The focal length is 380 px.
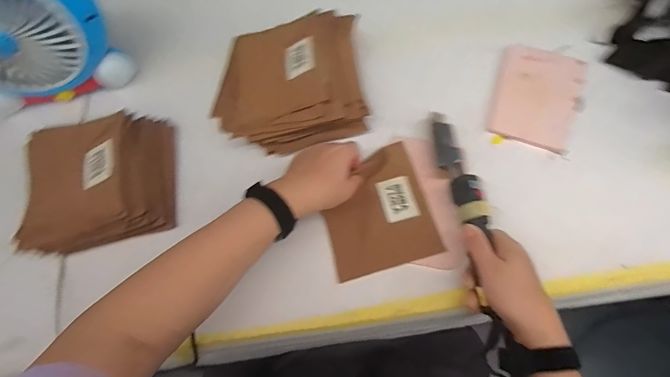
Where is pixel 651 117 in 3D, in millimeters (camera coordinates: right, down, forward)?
(447, -100, 524)

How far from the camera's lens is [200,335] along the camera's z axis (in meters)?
0.45

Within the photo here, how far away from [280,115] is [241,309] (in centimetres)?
25.2

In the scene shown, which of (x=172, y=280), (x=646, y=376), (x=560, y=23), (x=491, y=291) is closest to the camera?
(x=172, y=280)

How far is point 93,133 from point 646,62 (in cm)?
81.4

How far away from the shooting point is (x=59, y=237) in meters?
0.47

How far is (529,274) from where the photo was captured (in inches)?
14.91

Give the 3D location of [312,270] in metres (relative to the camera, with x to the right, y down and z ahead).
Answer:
(-0.029, 0.103, 0.478)

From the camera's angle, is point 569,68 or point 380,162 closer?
point 380,162

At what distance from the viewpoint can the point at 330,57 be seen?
1.708ft

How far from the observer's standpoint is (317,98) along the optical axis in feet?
1.66

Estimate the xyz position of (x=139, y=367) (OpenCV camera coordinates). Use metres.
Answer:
(-0.162, 0.148, 0.320)

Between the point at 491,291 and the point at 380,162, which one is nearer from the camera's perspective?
the point at 491,291

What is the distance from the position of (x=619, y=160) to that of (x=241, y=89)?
533 millimetres

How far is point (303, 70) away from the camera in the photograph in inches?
20.69

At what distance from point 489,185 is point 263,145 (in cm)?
31.8

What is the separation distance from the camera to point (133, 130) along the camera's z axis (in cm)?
53.5

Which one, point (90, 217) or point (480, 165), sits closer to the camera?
point (90, 217)

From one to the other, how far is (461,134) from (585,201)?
18.2cm

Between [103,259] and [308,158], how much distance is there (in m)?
0.31

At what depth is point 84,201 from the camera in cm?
48.6

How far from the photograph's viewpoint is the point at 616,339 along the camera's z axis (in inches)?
47.13

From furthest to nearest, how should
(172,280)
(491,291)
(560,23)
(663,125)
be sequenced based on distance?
1. (560,23)
2. (663,125)
3. (491,291)
4. (172,280)
